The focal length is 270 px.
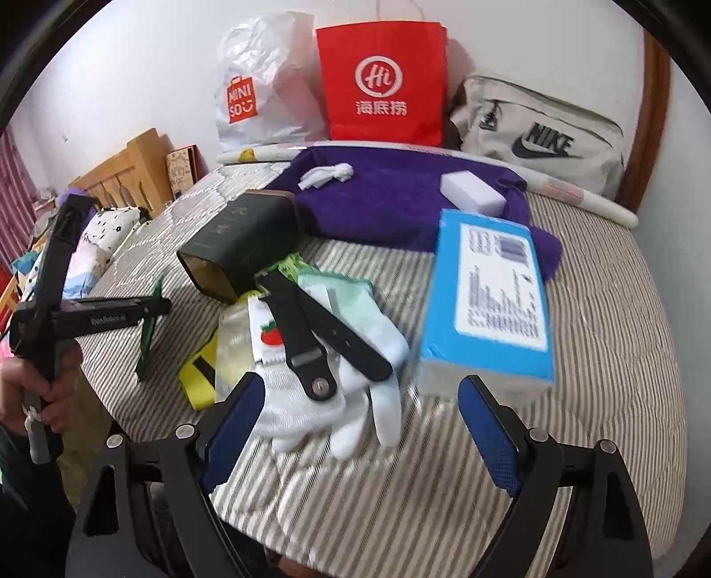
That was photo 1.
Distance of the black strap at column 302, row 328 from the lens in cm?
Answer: 18.8 cm
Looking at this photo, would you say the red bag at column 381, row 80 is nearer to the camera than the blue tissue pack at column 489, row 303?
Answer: no
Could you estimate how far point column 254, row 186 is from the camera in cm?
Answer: 43.1 cm
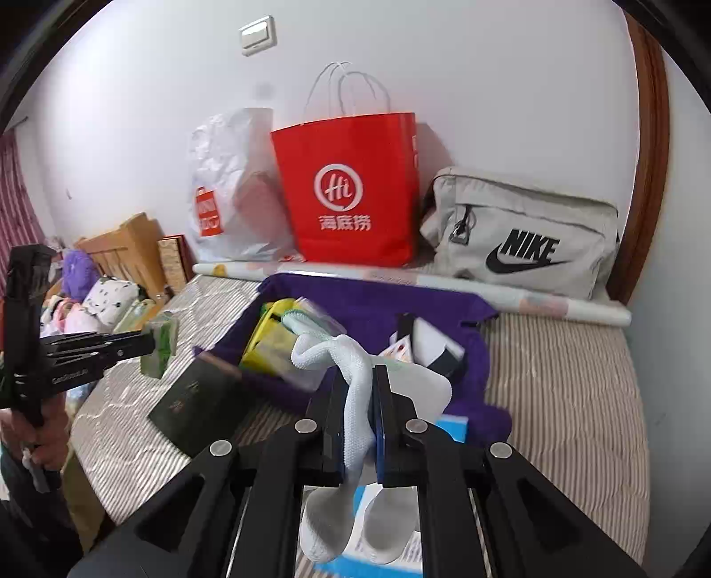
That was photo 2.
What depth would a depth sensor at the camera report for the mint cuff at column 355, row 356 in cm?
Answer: 11.7 cm
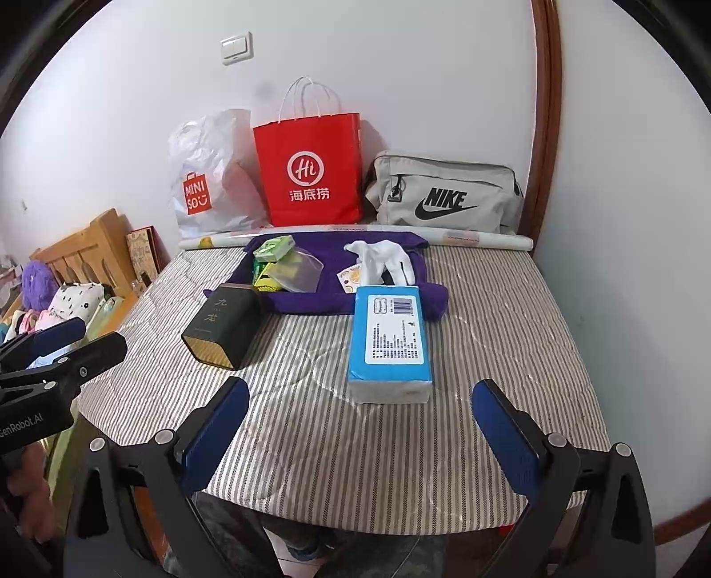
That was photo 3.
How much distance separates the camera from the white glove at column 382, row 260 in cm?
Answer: 45.0 cm
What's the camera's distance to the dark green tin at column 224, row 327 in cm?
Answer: 33.1 cm
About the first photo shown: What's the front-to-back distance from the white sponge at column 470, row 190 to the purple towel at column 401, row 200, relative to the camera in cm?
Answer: 4.7 cm
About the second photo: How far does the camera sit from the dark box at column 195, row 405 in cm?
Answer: 24.0 cm
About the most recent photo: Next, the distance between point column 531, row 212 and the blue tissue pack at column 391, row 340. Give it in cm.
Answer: 65.0 cm
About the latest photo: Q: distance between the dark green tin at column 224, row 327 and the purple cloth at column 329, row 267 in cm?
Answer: 24.7 cm
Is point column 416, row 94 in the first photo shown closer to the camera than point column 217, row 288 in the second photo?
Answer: yes
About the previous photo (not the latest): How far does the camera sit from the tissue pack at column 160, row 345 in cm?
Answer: 20.4 cm
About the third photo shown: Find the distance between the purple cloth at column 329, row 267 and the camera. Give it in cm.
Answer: 52.2 cm
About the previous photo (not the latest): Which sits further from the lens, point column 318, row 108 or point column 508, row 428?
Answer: point column 318, row 108
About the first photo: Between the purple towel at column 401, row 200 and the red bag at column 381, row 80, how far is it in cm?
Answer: 26.1 cm
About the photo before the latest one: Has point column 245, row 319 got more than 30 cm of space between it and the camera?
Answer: yes
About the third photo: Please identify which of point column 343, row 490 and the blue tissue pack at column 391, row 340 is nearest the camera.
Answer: point column 343, row 490
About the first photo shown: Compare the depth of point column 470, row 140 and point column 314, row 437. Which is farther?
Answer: point column 470, row 140
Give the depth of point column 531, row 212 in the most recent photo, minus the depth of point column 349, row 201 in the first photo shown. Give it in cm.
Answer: 29.9 cm
